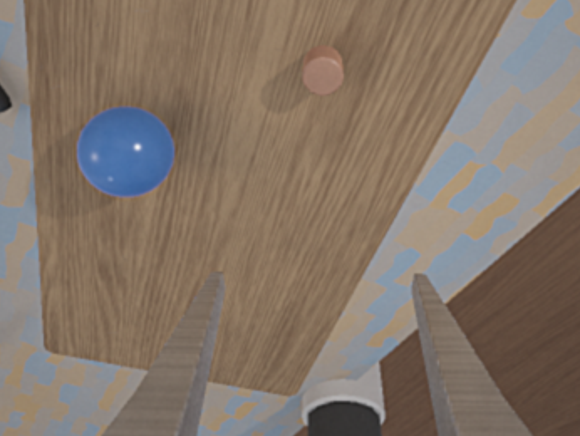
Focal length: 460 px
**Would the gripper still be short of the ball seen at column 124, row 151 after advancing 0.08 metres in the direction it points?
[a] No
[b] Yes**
[b] Yes

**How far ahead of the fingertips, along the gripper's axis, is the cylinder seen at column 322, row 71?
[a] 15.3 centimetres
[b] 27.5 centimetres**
[a] 15.3 centimetres

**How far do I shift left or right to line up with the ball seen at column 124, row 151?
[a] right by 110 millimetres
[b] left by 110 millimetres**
[b] left by 110 millimetres

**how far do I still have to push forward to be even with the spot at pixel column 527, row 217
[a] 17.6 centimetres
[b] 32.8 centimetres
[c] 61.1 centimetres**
[a] 17.6 centimetres

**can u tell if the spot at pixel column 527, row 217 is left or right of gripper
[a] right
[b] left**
[a] right

